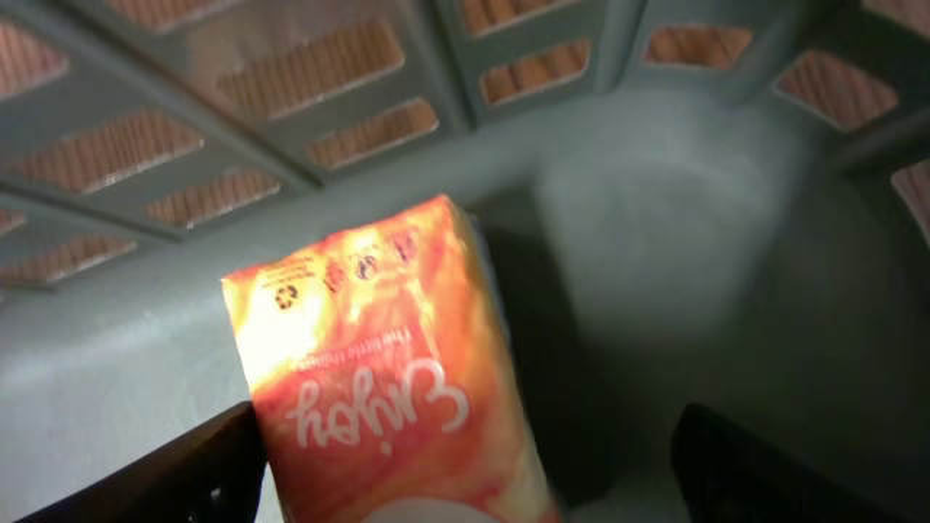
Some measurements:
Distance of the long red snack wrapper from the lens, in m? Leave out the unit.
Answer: 0.081
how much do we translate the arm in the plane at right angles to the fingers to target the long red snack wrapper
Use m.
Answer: left: 0.015 / up: 0.024
